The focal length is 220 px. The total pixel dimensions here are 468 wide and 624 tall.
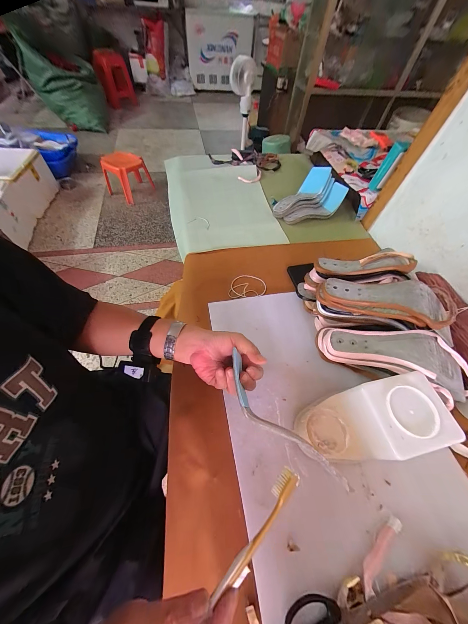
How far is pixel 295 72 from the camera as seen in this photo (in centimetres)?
183.7

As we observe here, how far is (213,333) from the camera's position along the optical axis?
0.36 metres

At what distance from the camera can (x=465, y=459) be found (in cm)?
38.0

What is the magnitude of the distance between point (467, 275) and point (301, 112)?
215.5cm

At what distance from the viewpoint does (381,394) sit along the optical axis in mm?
314

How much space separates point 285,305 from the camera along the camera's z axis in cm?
49.9

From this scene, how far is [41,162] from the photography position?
162.9 centimetres

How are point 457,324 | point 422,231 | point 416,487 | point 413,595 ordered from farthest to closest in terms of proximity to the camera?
point 422,231 → point 457,324 → point 416,487 → point 413,595

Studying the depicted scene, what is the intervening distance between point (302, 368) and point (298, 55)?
8.114 ft

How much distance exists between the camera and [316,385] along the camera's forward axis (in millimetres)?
424

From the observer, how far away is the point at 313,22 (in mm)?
1548

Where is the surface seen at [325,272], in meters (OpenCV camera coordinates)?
(0.197, -0.084, 0.464)

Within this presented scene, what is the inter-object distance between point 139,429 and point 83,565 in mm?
193

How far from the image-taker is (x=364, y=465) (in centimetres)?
35.7

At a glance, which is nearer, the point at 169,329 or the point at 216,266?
the point at 169,329

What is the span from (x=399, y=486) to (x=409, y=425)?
0.469 ft

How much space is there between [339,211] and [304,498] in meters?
0.78

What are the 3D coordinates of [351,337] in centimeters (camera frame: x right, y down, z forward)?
(21.5, 4.7, 39.6)

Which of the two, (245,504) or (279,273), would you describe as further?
(279,273)

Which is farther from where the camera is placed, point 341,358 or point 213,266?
point 213,266

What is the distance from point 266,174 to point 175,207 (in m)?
0.39

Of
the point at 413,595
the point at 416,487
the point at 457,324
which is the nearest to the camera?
the point at 413,595

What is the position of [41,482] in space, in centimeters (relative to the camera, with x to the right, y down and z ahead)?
(-22.9, 20.3, 25.6)
